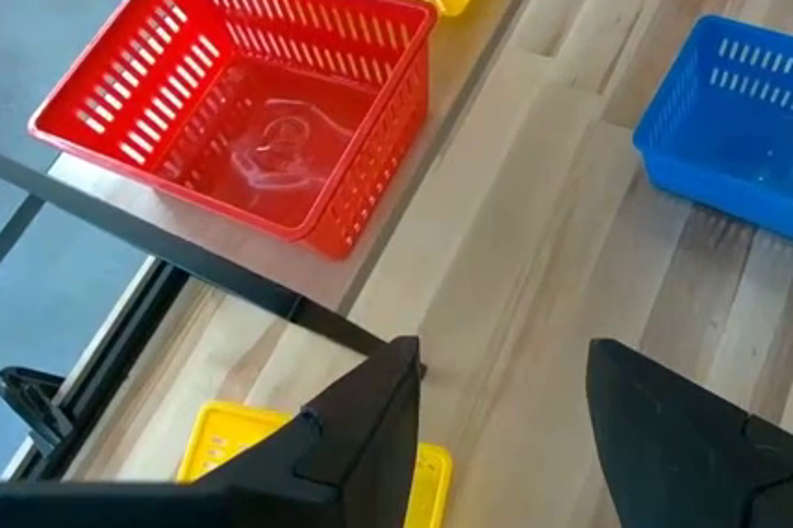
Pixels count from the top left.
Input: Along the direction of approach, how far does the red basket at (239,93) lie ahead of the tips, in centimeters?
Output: It's 23 centimeters.
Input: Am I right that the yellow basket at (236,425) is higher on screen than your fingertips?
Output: No.
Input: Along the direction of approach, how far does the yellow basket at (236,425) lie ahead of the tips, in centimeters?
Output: It's 21 centimeters.
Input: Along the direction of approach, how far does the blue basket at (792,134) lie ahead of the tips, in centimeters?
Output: It's 32 centimeters.
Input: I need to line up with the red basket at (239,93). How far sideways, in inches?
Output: About 5 inches left.
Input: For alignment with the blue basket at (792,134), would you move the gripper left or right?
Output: Right, that's it.
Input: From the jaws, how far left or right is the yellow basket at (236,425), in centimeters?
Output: Best guess: 15 centimeters left.
